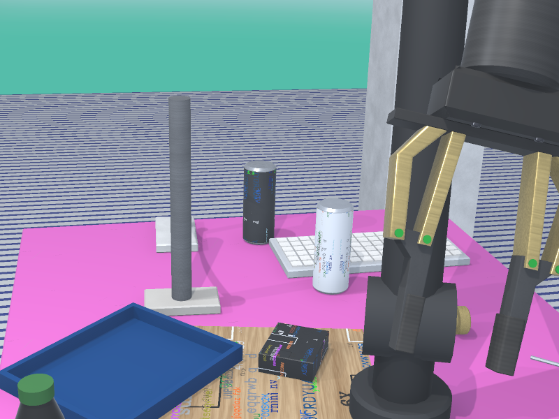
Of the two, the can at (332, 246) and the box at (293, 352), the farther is the can.
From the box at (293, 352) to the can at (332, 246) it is 9 inches.
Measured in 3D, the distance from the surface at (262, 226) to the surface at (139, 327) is 13 inches.
